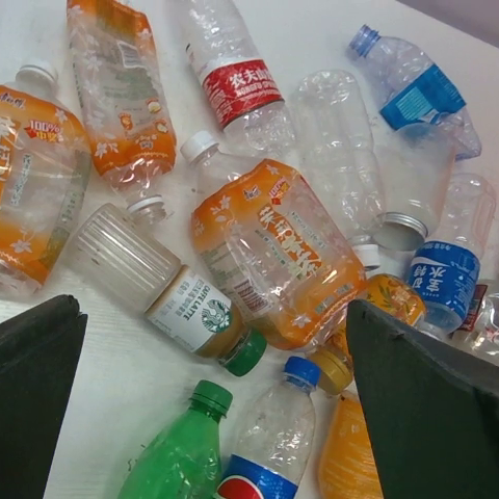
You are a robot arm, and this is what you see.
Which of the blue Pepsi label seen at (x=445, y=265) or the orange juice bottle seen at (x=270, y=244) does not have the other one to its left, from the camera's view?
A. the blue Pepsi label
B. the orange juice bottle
B.

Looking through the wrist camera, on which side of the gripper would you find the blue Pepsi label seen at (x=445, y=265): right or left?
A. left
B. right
B.

